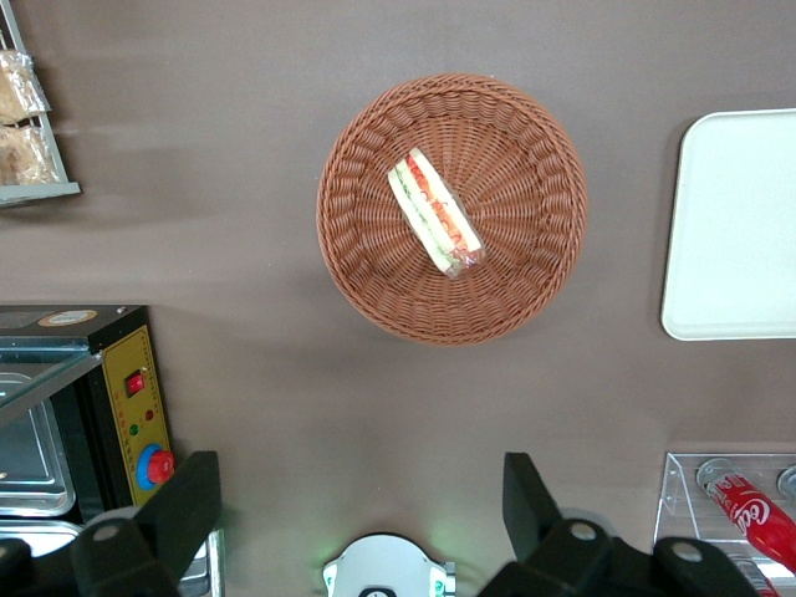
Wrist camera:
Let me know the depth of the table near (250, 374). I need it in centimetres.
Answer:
It's 66.2 centimetres away.
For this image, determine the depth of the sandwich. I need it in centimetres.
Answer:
It's about 48.7 centimetres away.
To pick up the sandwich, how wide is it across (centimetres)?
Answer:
Close to 5.4 centimetres.
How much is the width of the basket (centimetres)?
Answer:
Close to 29.1 centimetres.
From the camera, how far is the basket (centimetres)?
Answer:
Maybe 58.3 centimetres.
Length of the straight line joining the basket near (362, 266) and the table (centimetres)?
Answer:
Somewhere around 22.8 centimetres.
